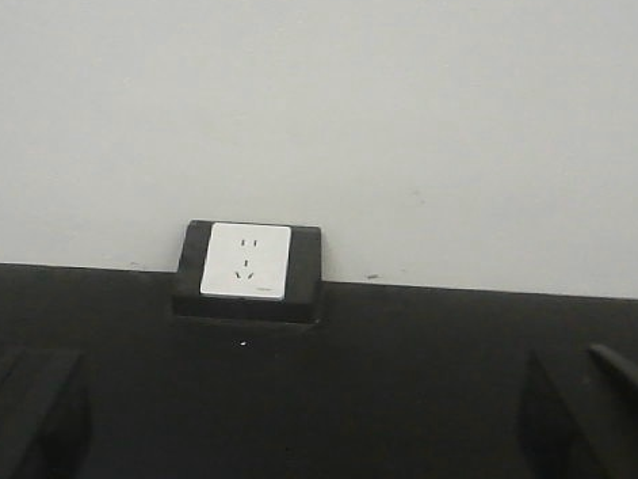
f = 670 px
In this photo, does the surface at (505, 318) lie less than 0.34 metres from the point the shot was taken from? no
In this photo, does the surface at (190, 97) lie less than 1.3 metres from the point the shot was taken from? yes
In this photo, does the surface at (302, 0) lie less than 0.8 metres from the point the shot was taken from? yes
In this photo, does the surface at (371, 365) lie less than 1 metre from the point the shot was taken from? yes
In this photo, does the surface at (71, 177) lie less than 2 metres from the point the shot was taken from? yes
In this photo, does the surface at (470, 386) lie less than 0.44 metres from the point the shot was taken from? no
